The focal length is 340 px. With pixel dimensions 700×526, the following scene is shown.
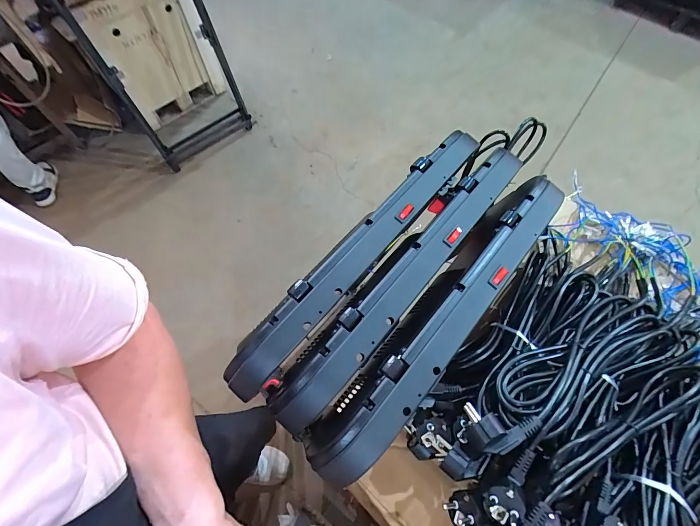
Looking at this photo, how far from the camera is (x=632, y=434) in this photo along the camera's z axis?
355 mm

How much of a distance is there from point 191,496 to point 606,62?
2755mm

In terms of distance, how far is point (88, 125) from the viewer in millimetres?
1811

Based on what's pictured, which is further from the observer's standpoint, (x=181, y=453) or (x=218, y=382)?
(x=218, y=382)

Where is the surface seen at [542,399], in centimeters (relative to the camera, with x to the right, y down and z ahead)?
(19.9, 14.1, 35.0)

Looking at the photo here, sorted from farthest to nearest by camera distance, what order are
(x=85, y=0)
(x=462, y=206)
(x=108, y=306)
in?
(x=85, y=0) → (x=462, y=206) → (x=108, y=306)

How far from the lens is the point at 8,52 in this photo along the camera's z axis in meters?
1.87

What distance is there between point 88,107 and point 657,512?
2.50 metres

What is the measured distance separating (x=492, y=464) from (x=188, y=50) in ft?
7.59

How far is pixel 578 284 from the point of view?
455 millimetres

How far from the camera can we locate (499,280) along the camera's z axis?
15.07 inches

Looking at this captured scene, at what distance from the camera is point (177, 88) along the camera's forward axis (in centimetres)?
192.0

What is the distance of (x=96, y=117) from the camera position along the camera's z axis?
72.01 inches

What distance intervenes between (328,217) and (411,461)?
4.273 ft

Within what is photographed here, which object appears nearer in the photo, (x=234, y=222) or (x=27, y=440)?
(x=27, y=440)

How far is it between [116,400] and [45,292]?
16.6 centimetres

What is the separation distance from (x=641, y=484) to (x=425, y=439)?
230mm

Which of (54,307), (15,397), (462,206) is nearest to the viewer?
(15,397)

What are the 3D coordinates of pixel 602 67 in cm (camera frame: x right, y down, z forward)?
(150.2, -116.0, 201.3)

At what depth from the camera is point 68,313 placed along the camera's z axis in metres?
0.25

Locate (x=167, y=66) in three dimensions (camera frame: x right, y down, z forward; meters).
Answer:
(-1.006, -1.077, 1.860)

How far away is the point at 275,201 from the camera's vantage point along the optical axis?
159.3 centimetres

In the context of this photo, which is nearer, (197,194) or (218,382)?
(218,382)
